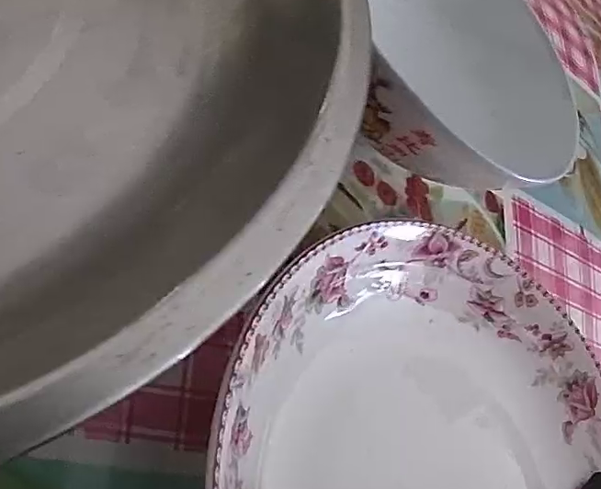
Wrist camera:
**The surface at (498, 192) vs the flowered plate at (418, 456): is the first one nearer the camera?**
no

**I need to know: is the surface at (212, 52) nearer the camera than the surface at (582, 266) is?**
yes

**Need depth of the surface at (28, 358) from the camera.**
7.5 cm

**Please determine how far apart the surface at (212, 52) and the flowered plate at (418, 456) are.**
12.6 cm

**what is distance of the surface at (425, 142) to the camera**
15.0 cm

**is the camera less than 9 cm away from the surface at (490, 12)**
no

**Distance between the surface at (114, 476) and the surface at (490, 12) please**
21.3 cm

